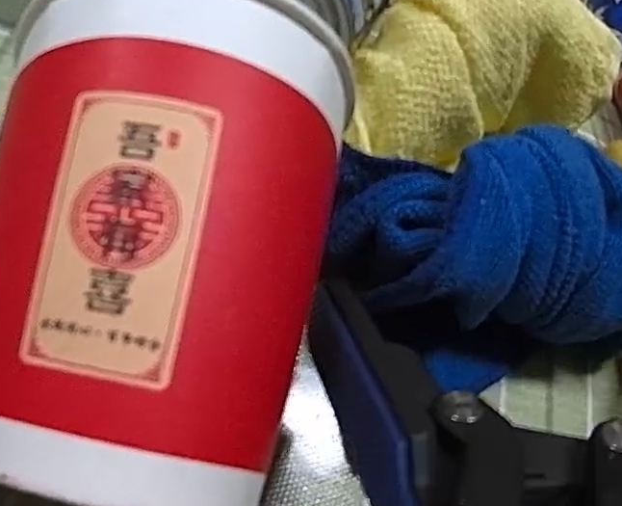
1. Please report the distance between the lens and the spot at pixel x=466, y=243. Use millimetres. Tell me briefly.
122 mm, roughly.
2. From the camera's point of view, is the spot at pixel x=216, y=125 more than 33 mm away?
yes
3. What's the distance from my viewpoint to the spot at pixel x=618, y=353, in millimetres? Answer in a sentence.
It's about 183 mm away.
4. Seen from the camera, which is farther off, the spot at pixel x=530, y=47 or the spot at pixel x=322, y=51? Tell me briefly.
The spot at pixel x=530, y=47, by depth.
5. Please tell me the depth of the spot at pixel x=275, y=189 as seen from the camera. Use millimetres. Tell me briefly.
Looks like 86 mm.
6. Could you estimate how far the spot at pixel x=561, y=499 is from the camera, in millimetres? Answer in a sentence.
I'd estimate 78 mm.
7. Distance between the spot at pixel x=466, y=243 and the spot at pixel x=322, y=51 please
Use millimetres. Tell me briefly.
Close to 51 mm.
